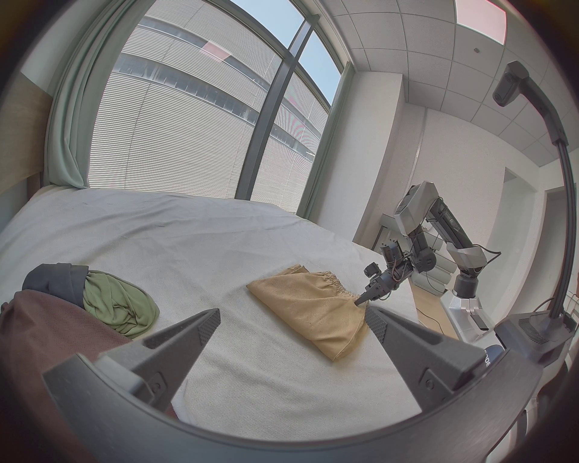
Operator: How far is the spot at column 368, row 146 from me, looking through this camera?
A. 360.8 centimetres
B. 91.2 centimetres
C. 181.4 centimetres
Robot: C
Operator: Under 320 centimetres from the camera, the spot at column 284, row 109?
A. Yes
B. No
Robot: A
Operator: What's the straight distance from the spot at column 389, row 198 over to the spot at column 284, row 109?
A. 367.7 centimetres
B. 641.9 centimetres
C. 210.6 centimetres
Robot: C
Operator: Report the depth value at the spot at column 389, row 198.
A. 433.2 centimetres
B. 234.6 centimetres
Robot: B
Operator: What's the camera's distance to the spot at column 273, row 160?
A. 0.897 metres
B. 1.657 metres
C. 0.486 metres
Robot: B
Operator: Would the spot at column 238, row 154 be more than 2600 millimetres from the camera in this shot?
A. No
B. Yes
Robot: A
